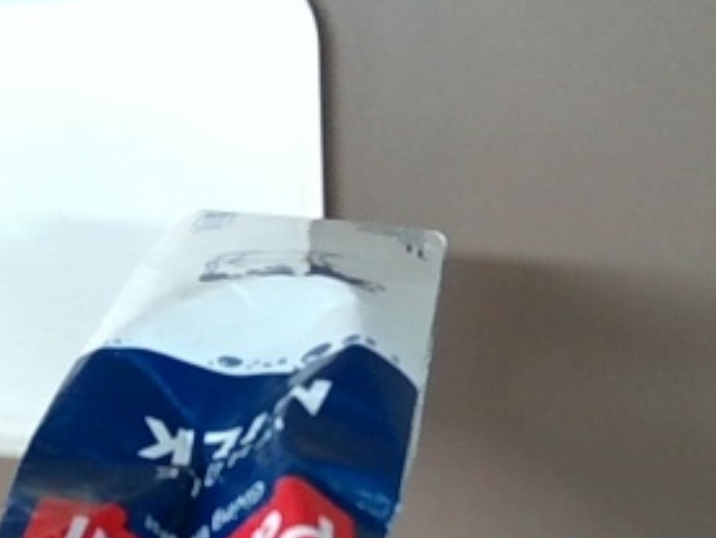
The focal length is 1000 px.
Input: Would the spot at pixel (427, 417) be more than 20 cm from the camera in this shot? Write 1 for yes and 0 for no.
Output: 1
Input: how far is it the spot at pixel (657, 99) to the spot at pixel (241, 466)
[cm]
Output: Roughly 31 cm.
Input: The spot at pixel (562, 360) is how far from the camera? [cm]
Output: The depth is 43 cm.
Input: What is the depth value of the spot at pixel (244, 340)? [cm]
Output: It's about 17 cm away.
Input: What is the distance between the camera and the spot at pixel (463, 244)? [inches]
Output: Depth: 17 in.
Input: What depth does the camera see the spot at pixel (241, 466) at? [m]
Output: About 0.14 m.
